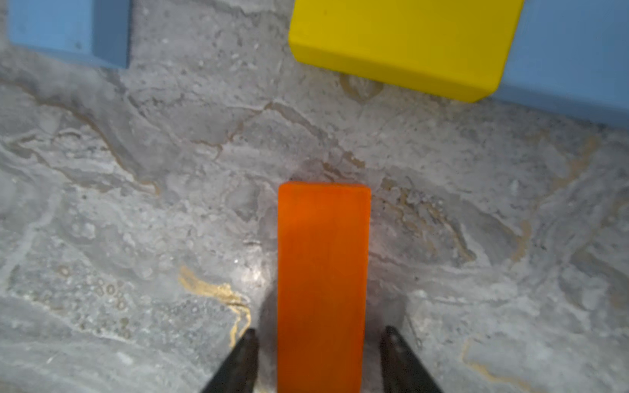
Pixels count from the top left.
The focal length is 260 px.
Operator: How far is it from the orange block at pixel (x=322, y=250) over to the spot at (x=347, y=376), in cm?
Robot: 4 cm
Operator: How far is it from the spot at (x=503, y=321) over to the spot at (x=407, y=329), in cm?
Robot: 3 cm
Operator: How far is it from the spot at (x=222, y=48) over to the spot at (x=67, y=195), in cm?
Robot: 8 cm
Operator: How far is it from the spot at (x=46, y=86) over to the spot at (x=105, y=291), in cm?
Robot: 8 cm
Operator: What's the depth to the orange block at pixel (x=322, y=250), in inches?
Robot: 3 in
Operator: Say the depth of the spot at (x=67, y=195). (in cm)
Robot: 10 cm
